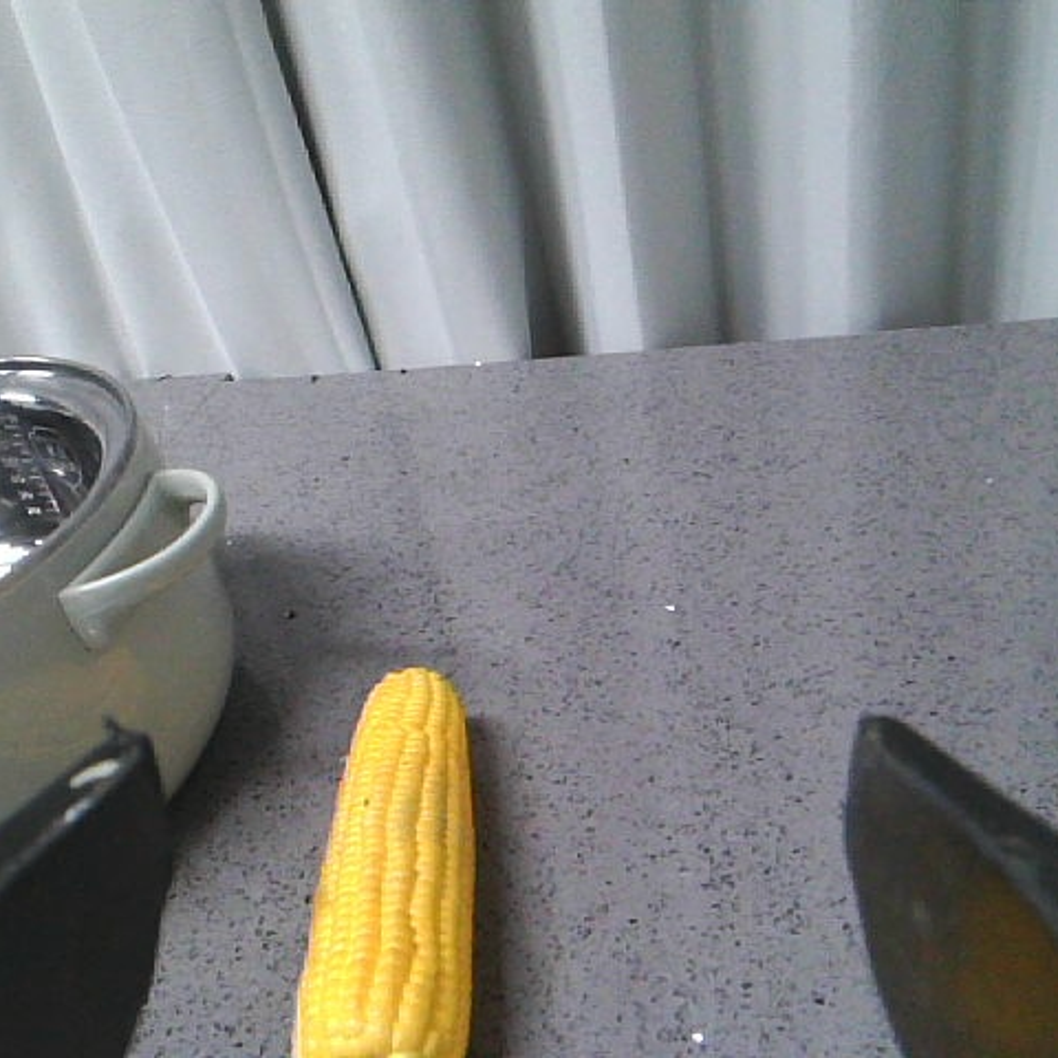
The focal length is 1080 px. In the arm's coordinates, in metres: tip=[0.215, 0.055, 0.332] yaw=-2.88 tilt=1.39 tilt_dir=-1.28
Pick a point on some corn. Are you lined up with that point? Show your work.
Corn: at (384, 990)
Where the gripper would land if it went straight down: below the picture
Gap right in the picture ~ -0.064 m
Gap up in the picture ~ 0.099 m
Picture right, in the arm's axes = (cos(yaw), sin(yaw)) = (cos(-2.88), sin(-2.88)) = (-0.966, -0.259)
Picture up, in the arm's axes = (-sin(yaw), cos(yaw)) = (0.259, -0.966)
Move = gap right * picture right + gap up * picture up = -0.064 * (-0.966, -0.259) + 0.099 * (0.259, -0.966) = (0.087, -0.079) m
Goal = tip + move = (0.215, 0.055) + (0.087, -0.079) = (0.302, -0.024) m
Distance to move = sqrt(0.087**2 + (-0.079)**2) = 0.118 m
Lined up (within 0.02 m)? 0.118 >= 0.02, so no
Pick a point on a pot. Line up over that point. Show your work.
Pot: at (1, 583)
Where the gripper would land if it went straight down: below the picture
Gap right in the picture ~ -0.167 m
Gap up in the picture ~ 0.192 m
Picture right, in the arm's axes = (cos(yaw), sin(yaw)) = (cos(-2.88), sin(-2.88)) = (-0.966, -0.259)
Picture up, in the arm's axes = (-sin(yaw), cos(yaw)) = (0.259, -0.966)
Move = gap right * picture right + gap up * picture up = -0.167 * (-0.966, -0.259) + 0.192 * (0.259, -0.966) = (0.211, -0.142) m
Goal = tip + move = (0.215, 0.055) + (0.211, -0.142) = (0.426, -0.087) m
Distance to move = sqrt(0.211**2 + (-0.142)**2) = 0.254 m
Lined up to begin with (within 0.02 m)? 0.254 >= 0.02, so no
